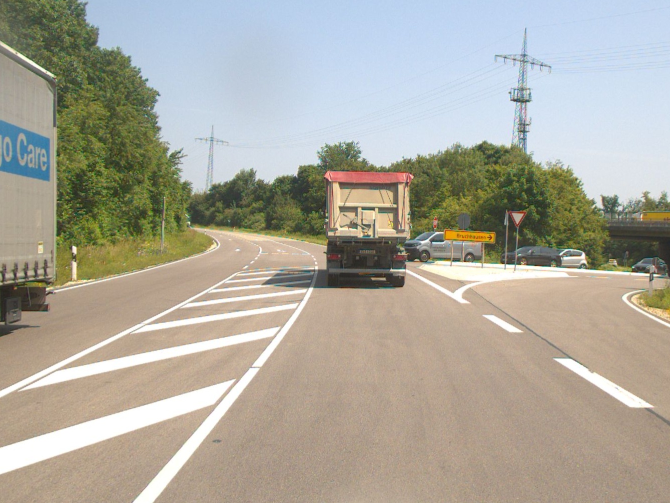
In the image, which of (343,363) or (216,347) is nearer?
(343,363)

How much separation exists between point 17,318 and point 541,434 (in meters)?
8.96

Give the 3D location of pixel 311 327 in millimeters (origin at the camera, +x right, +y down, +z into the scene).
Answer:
(-385, 1212, 13608)

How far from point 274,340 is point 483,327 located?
400cm

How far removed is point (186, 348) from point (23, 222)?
328 centimetres

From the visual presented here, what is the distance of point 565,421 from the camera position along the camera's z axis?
6.76 m

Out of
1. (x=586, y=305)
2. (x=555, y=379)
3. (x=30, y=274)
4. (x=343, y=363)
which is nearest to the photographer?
(x=555, y=379)

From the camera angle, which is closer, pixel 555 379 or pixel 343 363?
pixel 555 379

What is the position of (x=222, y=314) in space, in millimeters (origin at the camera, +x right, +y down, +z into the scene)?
(-2165, 1145, 15763)

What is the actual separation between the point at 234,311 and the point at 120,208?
35438mm

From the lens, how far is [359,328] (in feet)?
44.9

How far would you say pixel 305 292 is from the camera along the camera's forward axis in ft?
72.4

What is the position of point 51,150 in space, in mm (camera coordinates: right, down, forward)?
(-4558, -1550, 13357)

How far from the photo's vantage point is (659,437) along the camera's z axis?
20.0ft

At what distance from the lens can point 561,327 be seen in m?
14.4

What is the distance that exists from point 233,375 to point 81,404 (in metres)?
1.91

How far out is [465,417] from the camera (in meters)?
6.94

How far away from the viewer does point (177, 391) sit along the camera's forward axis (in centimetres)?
798

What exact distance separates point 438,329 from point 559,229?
61.5 m

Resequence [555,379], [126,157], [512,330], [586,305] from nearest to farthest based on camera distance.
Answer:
1. [555,379]
2. [512,330]
3. [586,305]
4. [126,157]

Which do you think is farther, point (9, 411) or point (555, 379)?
point (555, 379)

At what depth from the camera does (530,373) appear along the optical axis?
8.96 meters

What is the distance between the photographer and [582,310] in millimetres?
18145
